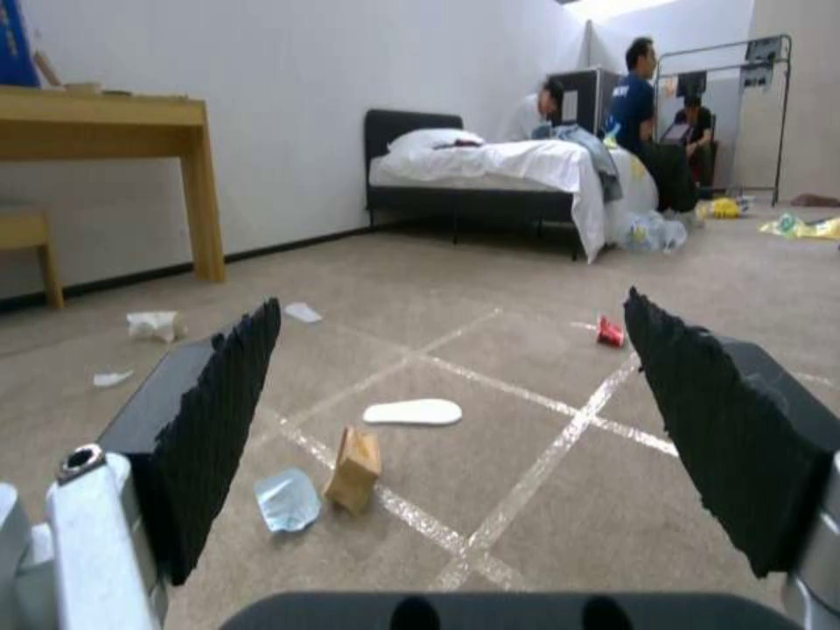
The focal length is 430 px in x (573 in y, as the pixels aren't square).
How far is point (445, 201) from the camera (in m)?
3.274
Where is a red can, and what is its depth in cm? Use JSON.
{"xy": [611, 331], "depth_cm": 152.0}
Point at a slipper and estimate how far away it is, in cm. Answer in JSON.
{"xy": [412, 411], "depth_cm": 117.3}
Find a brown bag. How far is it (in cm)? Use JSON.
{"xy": [354, 468], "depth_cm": 83.2}
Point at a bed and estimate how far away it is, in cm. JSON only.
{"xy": [490, 171], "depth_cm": 295.7}
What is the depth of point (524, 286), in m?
2.203
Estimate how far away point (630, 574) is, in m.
0.703
